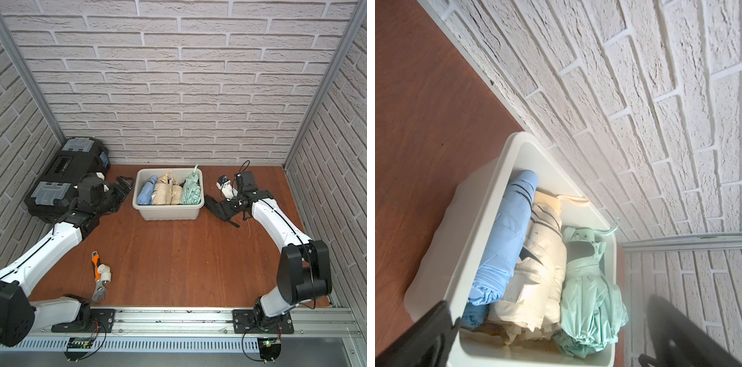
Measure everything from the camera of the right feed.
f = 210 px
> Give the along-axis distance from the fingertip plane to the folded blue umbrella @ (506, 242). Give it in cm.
9.2 cm
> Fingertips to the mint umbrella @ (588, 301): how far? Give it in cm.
23.4 cm
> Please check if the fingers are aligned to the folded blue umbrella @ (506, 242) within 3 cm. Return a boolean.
False
